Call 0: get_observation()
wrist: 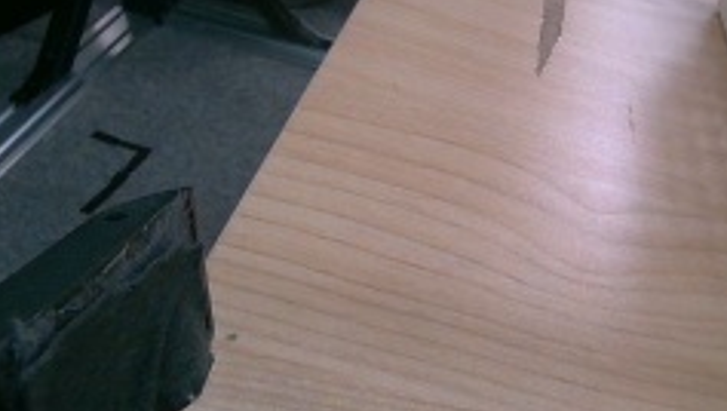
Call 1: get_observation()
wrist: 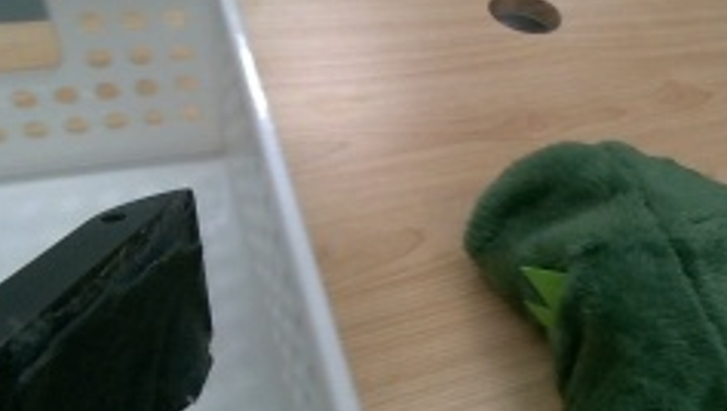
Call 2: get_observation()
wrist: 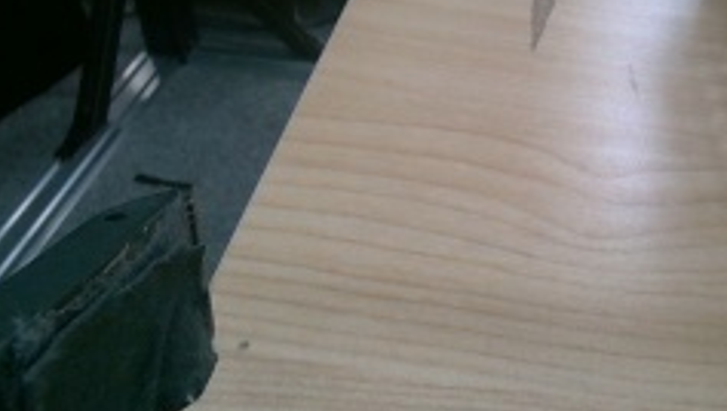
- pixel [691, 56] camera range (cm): 22.6
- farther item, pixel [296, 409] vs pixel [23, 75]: pixel [23, 75]
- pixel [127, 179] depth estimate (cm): 118.7
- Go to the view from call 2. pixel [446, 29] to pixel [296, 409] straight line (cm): 15.5
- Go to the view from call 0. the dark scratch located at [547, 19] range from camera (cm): 26.6
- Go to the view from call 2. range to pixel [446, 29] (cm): 23.9
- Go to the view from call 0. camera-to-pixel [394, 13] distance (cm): 25.0
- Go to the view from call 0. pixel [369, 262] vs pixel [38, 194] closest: pixel [369, 262]
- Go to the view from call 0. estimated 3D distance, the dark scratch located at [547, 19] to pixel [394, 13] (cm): 6.6
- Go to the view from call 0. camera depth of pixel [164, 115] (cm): 121.5
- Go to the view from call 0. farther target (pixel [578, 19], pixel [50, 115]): pixel [50, 115]
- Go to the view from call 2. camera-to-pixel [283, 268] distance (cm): 15.9
